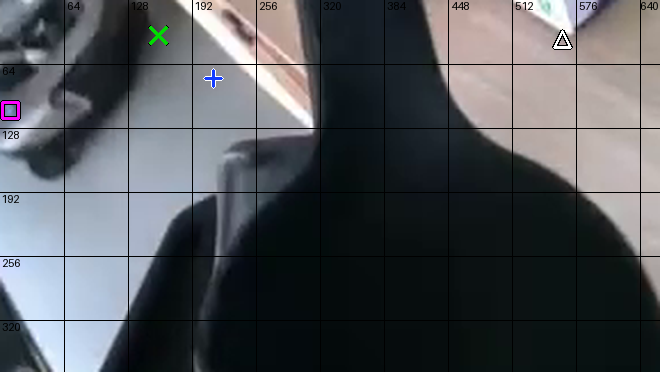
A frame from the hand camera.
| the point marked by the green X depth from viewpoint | 2.30 meters |
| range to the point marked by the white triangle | 0.59 meters |
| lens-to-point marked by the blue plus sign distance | 2.04 meters |
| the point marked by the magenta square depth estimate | 2.05 meters |
